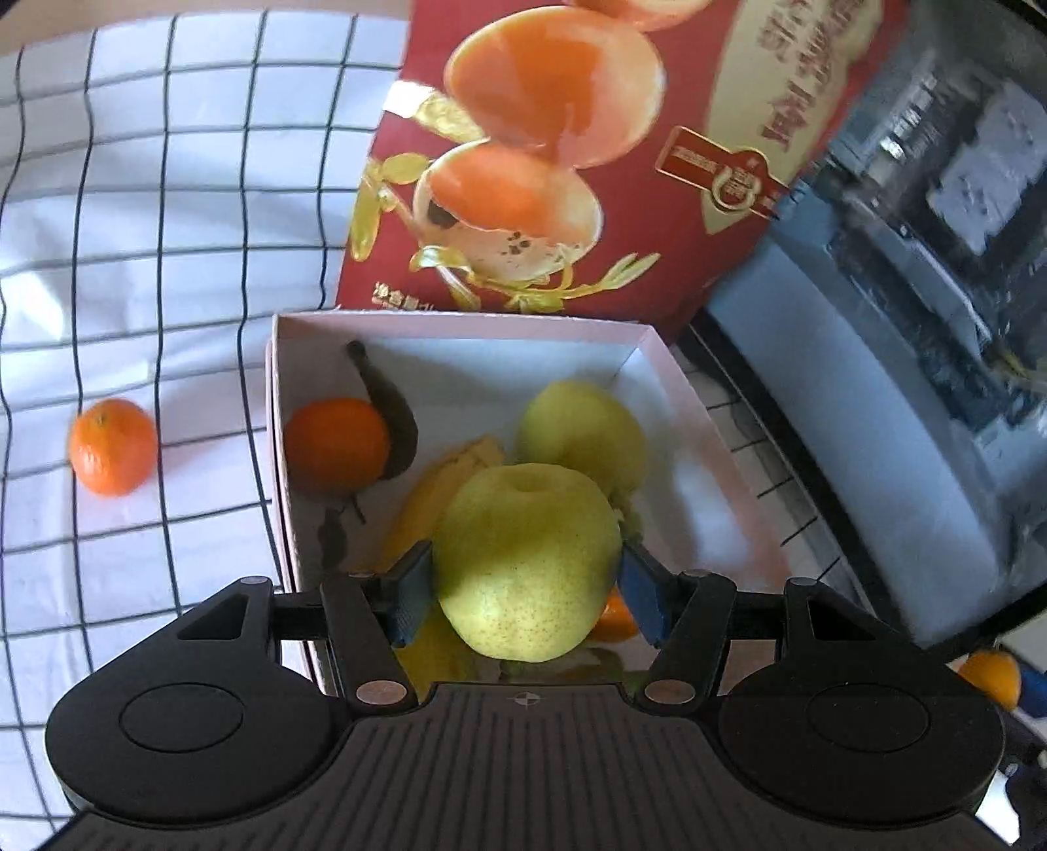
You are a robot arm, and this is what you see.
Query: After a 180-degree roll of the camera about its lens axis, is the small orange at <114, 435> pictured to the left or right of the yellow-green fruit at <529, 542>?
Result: right
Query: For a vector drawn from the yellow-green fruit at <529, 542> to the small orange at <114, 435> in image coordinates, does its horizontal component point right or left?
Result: left
